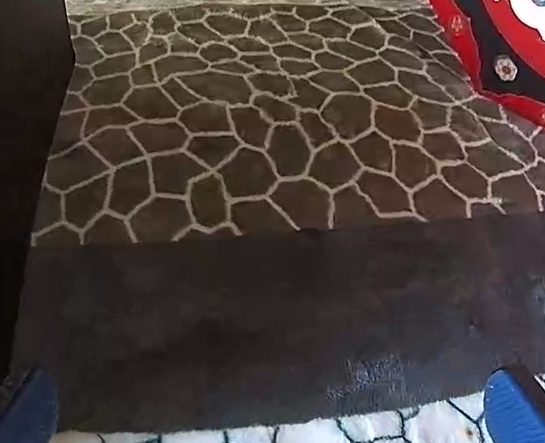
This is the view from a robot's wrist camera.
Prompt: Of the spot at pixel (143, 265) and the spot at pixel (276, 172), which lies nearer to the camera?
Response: the spot at pixel (143, 265)

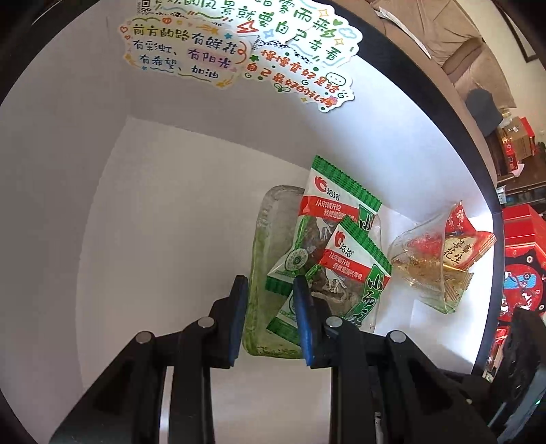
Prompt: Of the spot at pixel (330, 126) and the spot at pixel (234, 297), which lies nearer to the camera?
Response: the spot at pixel (234, 297)

